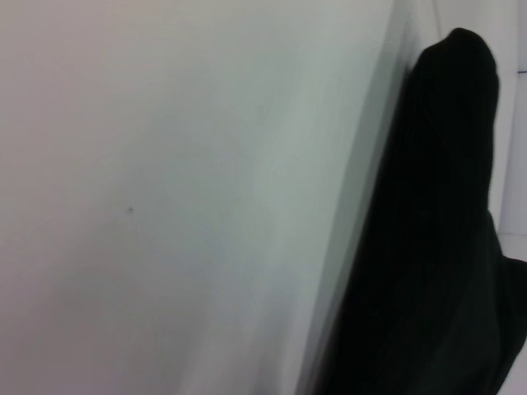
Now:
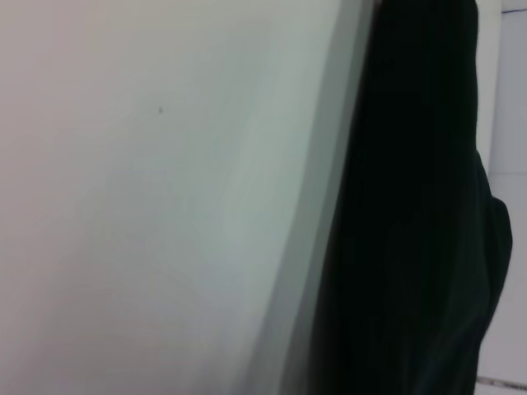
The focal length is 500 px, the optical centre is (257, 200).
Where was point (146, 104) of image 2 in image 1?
[115, 204]
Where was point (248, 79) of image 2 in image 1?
[238, 166]
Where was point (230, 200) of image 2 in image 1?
[206, 296]
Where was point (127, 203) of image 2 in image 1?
[80, 316]
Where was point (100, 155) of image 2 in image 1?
[53, 266]
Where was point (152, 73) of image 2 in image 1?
[126, 171]
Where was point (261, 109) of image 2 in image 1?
[251, 196]
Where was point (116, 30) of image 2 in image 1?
[87, 130]
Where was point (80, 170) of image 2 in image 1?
[25, 287]
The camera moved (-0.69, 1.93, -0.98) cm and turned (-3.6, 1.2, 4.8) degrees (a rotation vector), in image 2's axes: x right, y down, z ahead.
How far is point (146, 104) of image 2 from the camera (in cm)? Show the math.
Same point in image 1: (115, 204)
Lens distortion: small
Corrected for the turn = (115, 204) rotated by (3.6, -1.2, -4.8) degrees = (103, 185)
Disparity in y = 185 - 104 = 81 px
Pixels from centre = 185 - 200 = -15 px
Depth = (focal length · move down - pixels from centre · move ahead) / disparity = (500 · 1.93 - (-15) · (-0.98)) / 81 = (965 - 14.7) / 81 = 950.3 / 81 = 11.7 cm
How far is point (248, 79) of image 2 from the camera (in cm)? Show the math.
Same point in image 1: (238, 166)
Lens distortion: small
Corrected for the turn = (238, 166) rotated by (3.6, -1.2, -4.8) degrees = (223, 136)
Disparity in y = 136 - 79 = 57 px
Pixels from centre = 136 - 200 = -64 px
Depth = (focal length · move down - pixels from centre · move ahead) / disparity = (500 · 1.93 - (-64) · (-0.98)) / 57 = (965 - 62.72) / 57 = 902.28 / 57 = 15.8 cm
